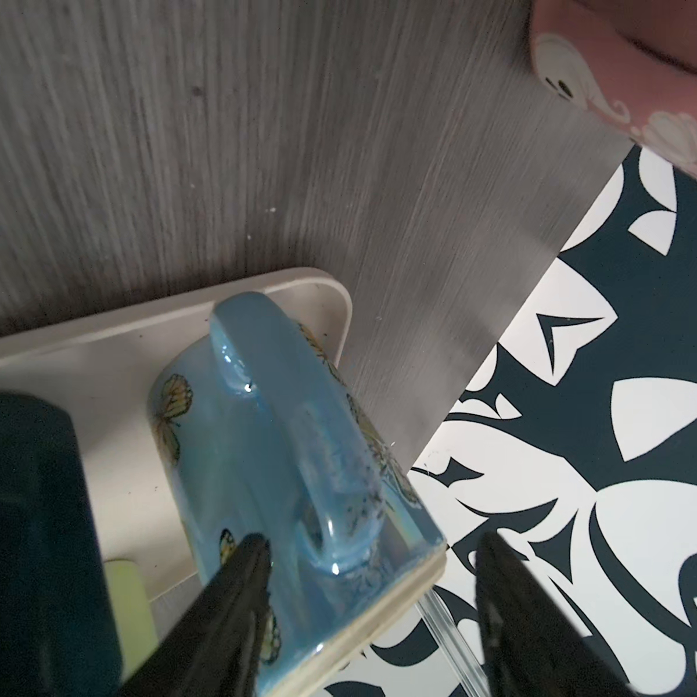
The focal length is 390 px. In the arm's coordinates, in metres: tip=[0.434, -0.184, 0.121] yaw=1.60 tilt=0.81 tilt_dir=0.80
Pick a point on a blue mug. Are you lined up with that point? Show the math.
Blue mug: pixel (348, 509)
Going straight down, the gripper lands at: (343, 523)
Offset right in the image ≈ 0.002 m
Offset up in the image ≈ 0.004 m
Image right, in the arm's axes = (cos(yaw), sin(yaw)) = (cos(1.60), sin(1.60)) = (-0.029, 1.000)
Image up, in the arm's axes = (-sin(yaw), cos(yaw)) = (-1.000, -0.029)
Move = offset right × image right + offset up × image up = 0.002 × (-0.029, 1.000) + 0.004 × (-1.000, -0.029) = (-0.004, 0.002) m
Target = tip + move = (0.434, -0.184) + (-0.004, 0.002) = (0.430, -0.182) m
Length of the move = √((-0.004)² + 0.002²) = 0.004 m
Lined up (within 0.02 m)? 0.004 < 0.02, so yes
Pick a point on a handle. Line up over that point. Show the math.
Handle: pixel (270, 369)
Going straight down, the gripper lands at: (343, 523)
Offset right in the image ≈ 0.004 m
Offset up in the image ≈ 0.011 m
Image right, in the arm's axes = (cos(yaw), sin(yaw)) = (cos(1.60), sin(1.60)) = (-0.029, 1.000)
Image up, in the arm's axes = (-sin(yaw), cos(yaw)) = (-1.000, -0.029)
Move = offset right × image right + offset up × image up = 0.004 × (-0.029, 1.000) + 0.011 × (-1.000, -0.029) = (-0.011, 0.004) m
Target = tip + move = (0.434, -0.184) + (-0.011, 0.004) = (0.423, -0.180) m
Length of the move = √((-0.011)² + 0.004²) = 0.012 m
Lined up already (within 0.02 m)? 0.012 < 0.02, so yes
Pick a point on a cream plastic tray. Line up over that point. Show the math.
Cream plastic tray: pixel (89, 364)
Going straight down, the gripper lands at: (343, 523)
Offset right in the image ≈ -0.044 m
Offset up in the image ≈ -0.016 m (measured in the arm's xy plane; from this camera angle, the point appears above the landing spot)
Image right, in the arm's axes = (cos(yaw), sin(yaw)) = (cos(1.60), sin(1.60)) = (-0.029, 1.000)
Image up, in the arm's axes = (-sin(yaw), cos(yaw)) = (-1.000, -0.029)
Move = offset right × image right + offset up × image up = -0.044 × (-0.029, 1.000) + (-0.016) × (-1.000, -0.029) = (0.017, -0.044) m
Target = tip + move = (0.434, -0.184) + (0.017, -0.044) = (0.451, -0.228) m
Length of the move = √(0.017² + (-0.044)²) = 0.047 m
Lined up already (within 0.02 m)? 0.047 ≥ 0.02, so no
